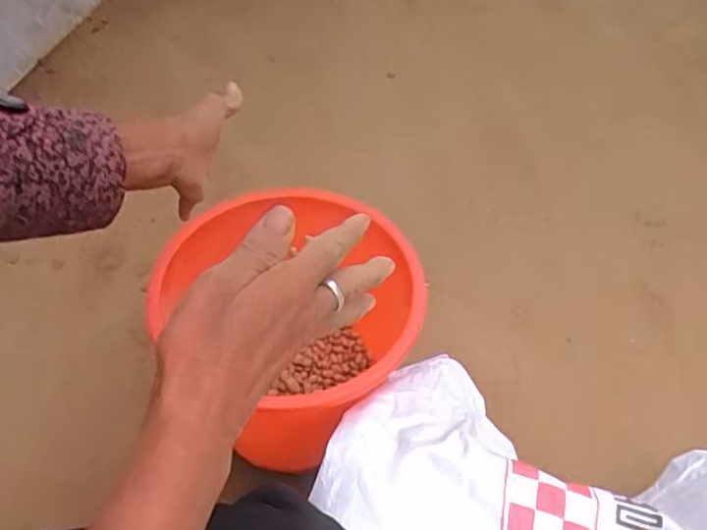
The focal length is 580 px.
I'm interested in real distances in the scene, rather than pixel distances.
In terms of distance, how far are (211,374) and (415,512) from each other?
0.308m

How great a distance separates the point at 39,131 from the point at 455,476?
433 millimetres

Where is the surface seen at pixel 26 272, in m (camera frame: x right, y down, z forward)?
(-0.564, 0.013, 0.995)

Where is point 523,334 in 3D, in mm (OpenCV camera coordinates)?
(271, 110, 917)

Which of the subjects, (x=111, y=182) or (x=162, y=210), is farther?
(x=162, y=210)

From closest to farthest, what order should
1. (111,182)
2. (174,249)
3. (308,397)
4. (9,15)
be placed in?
(111,182) < (308,397) < (174,249) < (9,15)

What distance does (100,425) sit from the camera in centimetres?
79.9

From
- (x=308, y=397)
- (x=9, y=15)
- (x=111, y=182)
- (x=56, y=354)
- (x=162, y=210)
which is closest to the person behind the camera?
(x=111, y=182)

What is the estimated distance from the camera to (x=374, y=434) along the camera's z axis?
1.819 feet

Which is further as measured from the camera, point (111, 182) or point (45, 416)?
point (45, 416)

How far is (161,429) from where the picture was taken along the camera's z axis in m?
0.234

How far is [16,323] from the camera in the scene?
37.03 inches

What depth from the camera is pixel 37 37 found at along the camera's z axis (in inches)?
54.47

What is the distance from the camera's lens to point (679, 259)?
1111 mm

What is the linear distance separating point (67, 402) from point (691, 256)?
44.14 inches

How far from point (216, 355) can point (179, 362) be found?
0.016 m

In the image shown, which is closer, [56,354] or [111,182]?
[111,182]

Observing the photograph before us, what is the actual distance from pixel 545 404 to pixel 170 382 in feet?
2.337

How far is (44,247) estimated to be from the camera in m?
1.013

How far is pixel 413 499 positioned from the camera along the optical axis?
1.621 feet

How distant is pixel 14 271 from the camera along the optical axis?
99.5 cm

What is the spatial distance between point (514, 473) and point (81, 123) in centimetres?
45.4

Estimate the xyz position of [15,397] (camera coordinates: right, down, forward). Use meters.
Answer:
(-0.485, 0.189, 0.828)
